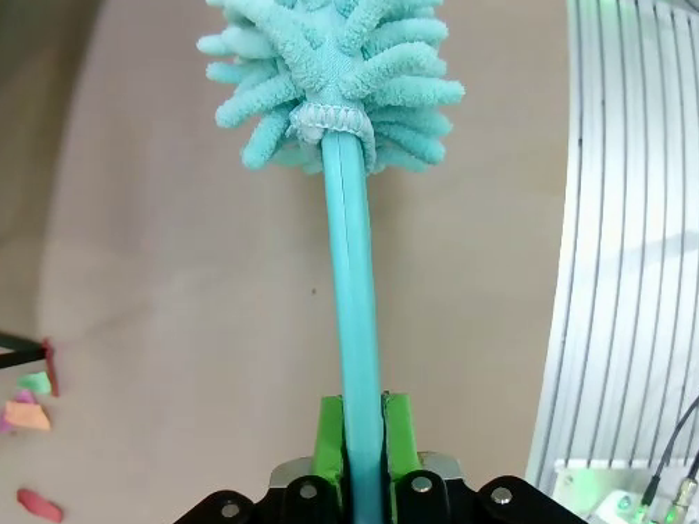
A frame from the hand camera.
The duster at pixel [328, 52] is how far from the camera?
111 mm
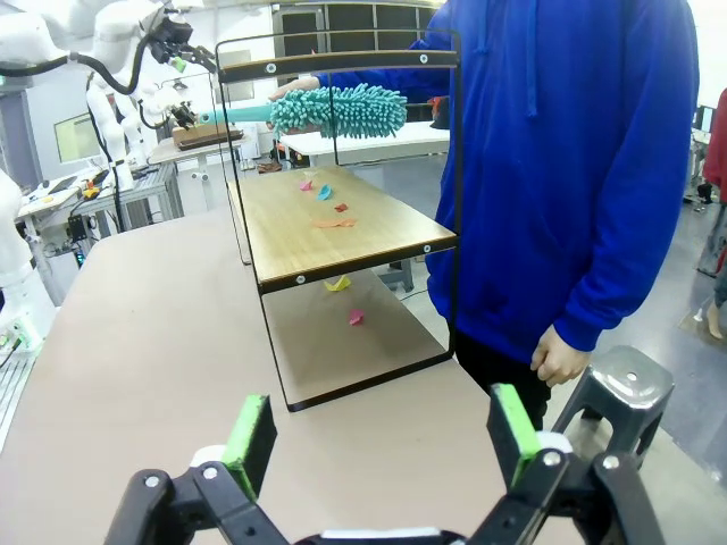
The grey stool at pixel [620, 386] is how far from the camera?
936 mm
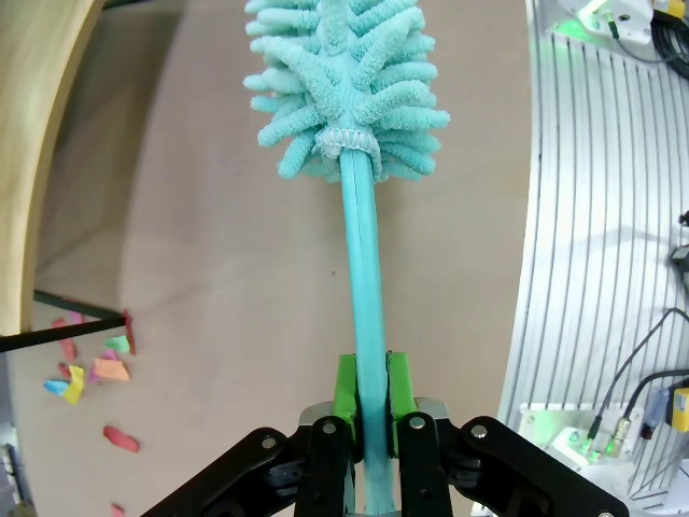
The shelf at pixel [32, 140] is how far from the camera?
208 mm
